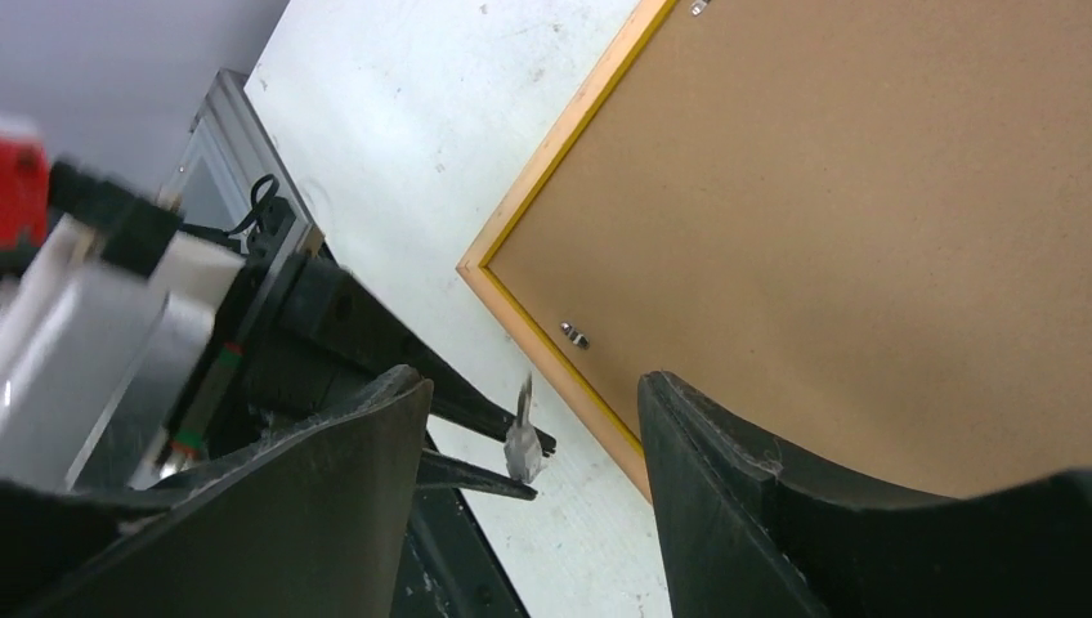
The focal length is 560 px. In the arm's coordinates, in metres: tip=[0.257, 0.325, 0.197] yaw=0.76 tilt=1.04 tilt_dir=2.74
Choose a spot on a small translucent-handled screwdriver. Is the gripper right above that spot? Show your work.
Small translucent-handled screwdriver: at (520, 440)
Where the gripper would land: (723, 353)
Gap right in the picture ≈ -0.042 m
Gap up in the picture ≈ -0.031 m
Picture right, in the arm's axes = (cos(yaw), sin(yaw)) = (cos(0.76), sin(0.76)) = (0.725, 0.689)
Picture up, in the arm's axes = (-sin(yaw), cos(yaw)) = (-0.689, 0.725)
Move = gap right × picture right + gap up × picture up = -0.042 × (0.725, 0.689) + (-0.031) × (-0.689, 0.725) = (-0.009, -0.051) m
New position = tip + move = (0.257, 0.325) + (-0.009, -0.051) = (0.248, 0.274) m
Length of the move = √((-0.009)² + (-0.051)²) = 0.052 m
Lined up (within 0.02 m)? 0.052 ≥ 0.02, so no
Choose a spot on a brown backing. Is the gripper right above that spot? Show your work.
Brown backing: at (801, 234)
Where the gripper would land: (723, 353)
Gap right in the picture ≈ 0.041 m
Gap up in the picture ≈ 0.060 m
Picture right, in the arm's axes = (cos(yaw), sin(yaw)) = (cos(0.76), sin(0.76)) = (0.725, 0.689)
Picture up, in the arm's axes = (-sin(yaw), cos(yaw)) = (-0.689, 0.725)
Move = gap right × picture right + gap up × picture up = 0.041 × (0.725, 0.689) + 0.060 × (-0.689, 0.725) = (-0.012, 0.072) m
New position = tip + move = (0.257, 0.325) + (-0.012, 0.072) = (0.245, 0.397) m
Length of the move = √((-0.012)² + 0.072²) = 0.073 m
Lined up (within 0.02 m)? 0.073 ≥ 0.02, so no
